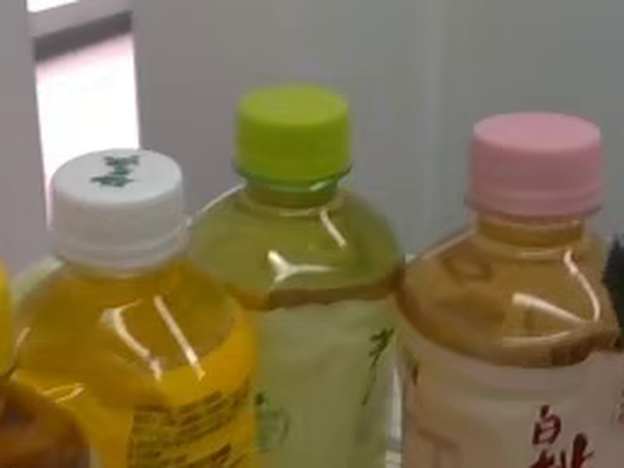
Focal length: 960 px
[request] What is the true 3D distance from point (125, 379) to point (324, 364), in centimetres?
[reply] 7.2 centimetres
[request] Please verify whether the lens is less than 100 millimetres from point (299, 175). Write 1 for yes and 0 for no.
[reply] 0
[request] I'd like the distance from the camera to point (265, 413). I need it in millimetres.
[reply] 275 millimetres
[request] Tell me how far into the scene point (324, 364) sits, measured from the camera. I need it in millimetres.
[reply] 269 millimetres
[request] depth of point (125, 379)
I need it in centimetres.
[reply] 21.3 centimetres
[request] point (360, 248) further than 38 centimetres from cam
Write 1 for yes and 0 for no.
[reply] 0
